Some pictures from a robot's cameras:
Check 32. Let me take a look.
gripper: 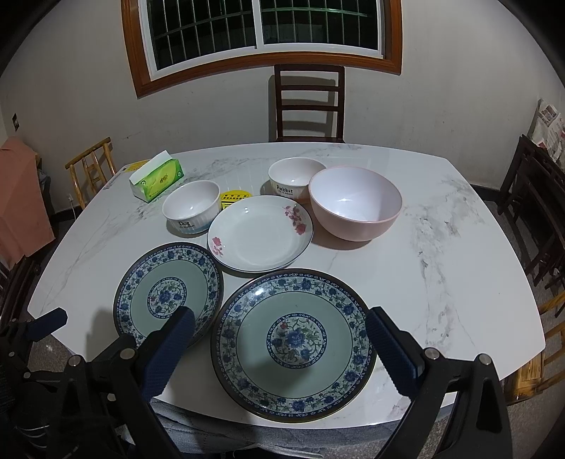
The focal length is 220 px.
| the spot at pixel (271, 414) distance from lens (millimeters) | 177 |
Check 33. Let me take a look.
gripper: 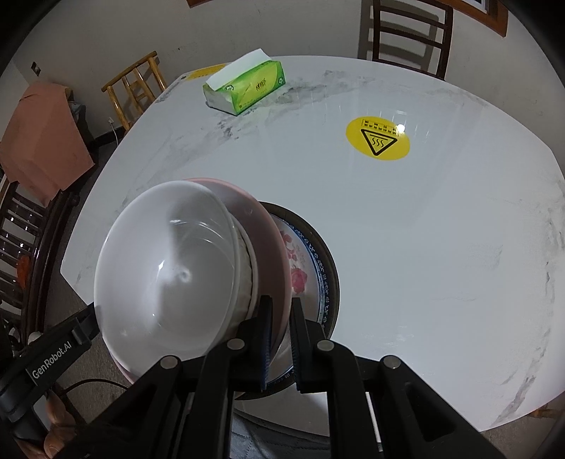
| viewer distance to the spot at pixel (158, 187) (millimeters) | 121 |
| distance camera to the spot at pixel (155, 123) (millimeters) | 403 |
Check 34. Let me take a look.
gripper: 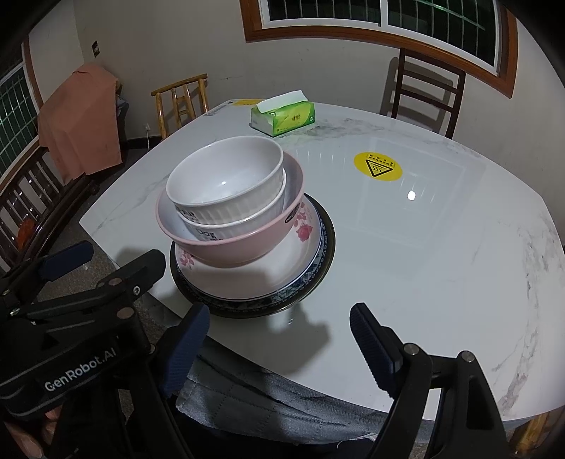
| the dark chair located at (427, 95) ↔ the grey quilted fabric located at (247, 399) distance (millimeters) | 1364 |
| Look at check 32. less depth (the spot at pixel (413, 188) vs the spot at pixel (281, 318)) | spot at pixel (281, 318) |
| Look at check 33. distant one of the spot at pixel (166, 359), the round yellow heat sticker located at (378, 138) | round yellow heat sticker located at (378, 138) |
